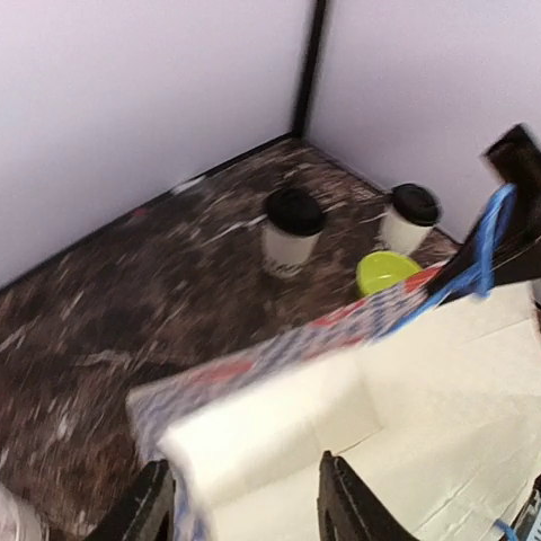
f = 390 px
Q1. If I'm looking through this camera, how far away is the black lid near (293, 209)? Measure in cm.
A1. Along the camera's viewing axis, the black lid near (293, 209) is 49.9 cm out.

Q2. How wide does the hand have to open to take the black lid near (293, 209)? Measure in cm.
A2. In reality, the black lid near (293, 209) is 8.3 cm wide.

